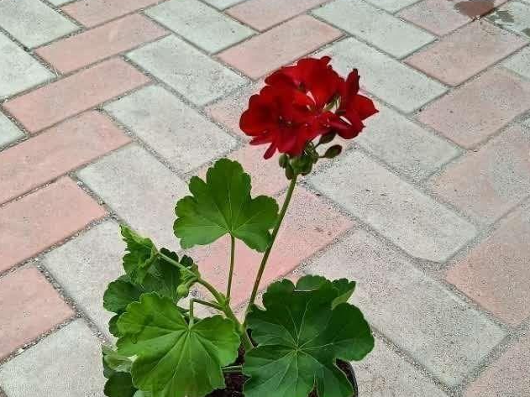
<question>how far away is the potted geranium plant seen at (275, 339) from the pink brick seen at (286, 249)</question>
<answer>About 14.0 inches.</answer>
<question>Give me the depth of the green flower stem seen at (271, 242).</question>
<answer>About 27.5 inches from the camera.</answer>
